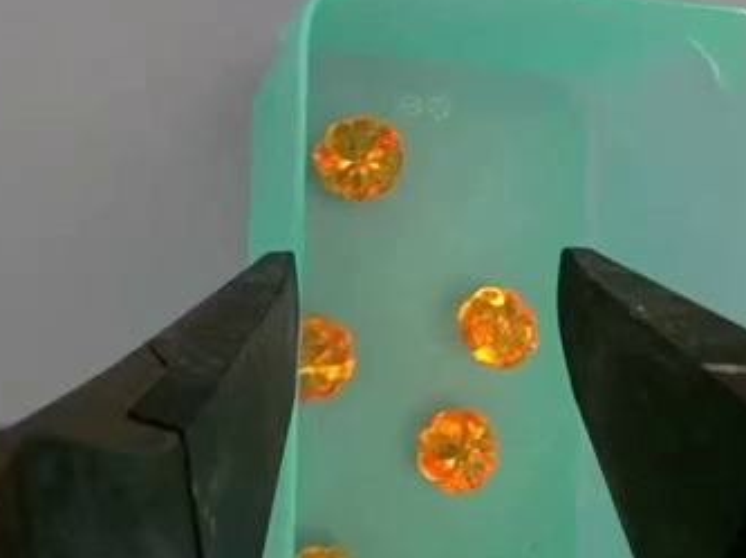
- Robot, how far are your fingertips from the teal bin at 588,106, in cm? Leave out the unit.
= 13.9
